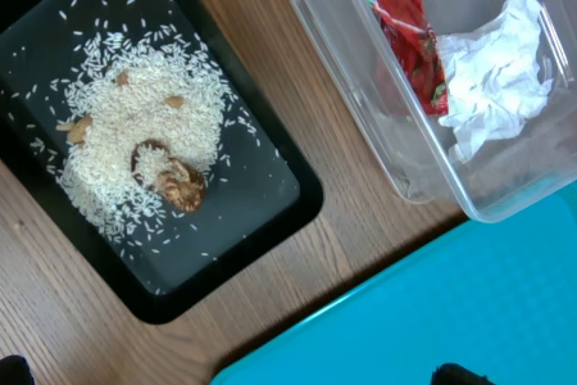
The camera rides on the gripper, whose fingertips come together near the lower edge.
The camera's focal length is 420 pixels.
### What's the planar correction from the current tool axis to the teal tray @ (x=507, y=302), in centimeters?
Right 26.8 cm; down 16.8 cm

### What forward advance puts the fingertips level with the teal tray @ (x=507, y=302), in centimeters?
26.4 cm

